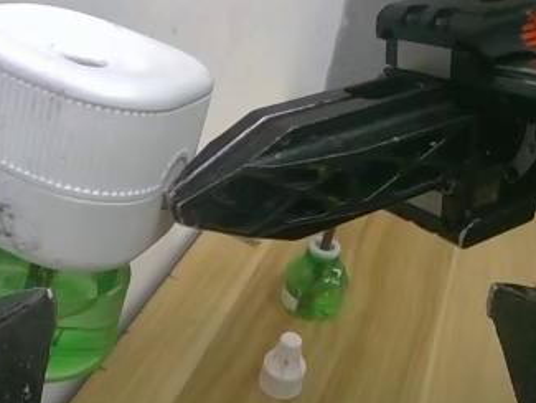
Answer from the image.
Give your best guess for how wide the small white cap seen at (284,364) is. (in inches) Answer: 1.0 inches
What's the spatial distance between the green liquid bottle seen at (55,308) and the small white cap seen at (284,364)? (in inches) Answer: 11.3 inches
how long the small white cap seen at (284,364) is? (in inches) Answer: 1.6 inches
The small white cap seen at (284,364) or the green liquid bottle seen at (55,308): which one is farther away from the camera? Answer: the small white cap
